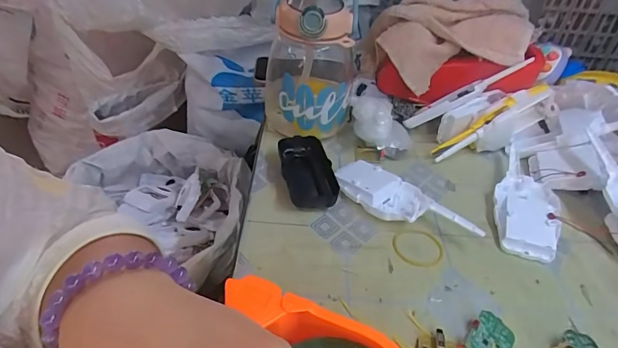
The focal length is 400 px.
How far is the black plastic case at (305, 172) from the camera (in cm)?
45.6
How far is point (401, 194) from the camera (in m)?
0.414
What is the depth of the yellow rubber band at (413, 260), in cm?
39.4
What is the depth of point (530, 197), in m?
0.434
